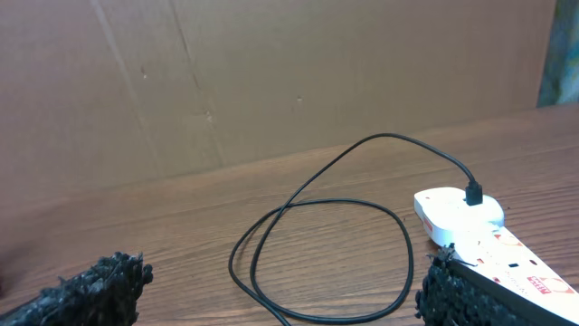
- lateral correction for the white adapter near (450,218): Right.
- the white adapter near (450,218) depth along approach from fingertips: 7 inches.
